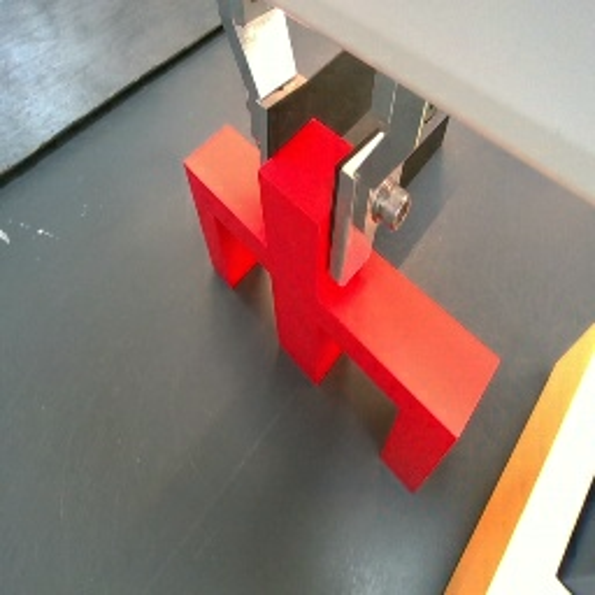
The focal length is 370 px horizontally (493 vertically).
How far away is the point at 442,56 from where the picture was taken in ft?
0.21

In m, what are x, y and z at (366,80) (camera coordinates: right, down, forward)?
(0.061, -0.132, 0.290)

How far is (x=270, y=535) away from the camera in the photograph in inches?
6.77

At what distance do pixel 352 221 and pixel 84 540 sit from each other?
16.9cm

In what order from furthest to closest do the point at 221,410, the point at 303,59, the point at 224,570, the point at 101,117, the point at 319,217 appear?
the point at 303,59 > the point at 101,117 > the point at 221,410 > the point at 224,570 > the point at 319,217

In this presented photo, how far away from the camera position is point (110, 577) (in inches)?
6.59

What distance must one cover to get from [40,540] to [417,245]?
245mm

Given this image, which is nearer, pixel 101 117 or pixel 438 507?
pixel 438 507

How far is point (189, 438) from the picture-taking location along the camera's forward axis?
0.19m

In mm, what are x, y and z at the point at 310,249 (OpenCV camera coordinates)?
(7, -14, 134)

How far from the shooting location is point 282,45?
0.439 feet

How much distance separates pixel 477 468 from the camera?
181 millimetres

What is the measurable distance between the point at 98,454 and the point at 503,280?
0.816 feet

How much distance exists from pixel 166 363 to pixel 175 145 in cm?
15.0

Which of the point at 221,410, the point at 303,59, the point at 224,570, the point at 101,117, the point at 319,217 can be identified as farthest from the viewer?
the point at 303,59

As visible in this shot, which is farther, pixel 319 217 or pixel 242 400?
pixel 242 400

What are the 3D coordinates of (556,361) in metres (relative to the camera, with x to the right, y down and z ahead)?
(0.150, 0.026, 0.203)

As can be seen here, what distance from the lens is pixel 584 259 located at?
0.23 meters

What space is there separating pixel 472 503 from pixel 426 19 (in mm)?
170

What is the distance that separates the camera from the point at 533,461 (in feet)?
0.47

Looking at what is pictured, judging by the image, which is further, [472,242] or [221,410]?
[472,242]

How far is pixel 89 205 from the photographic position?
0.890 feet

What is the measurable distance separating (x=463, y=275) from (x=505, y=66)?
190 mm
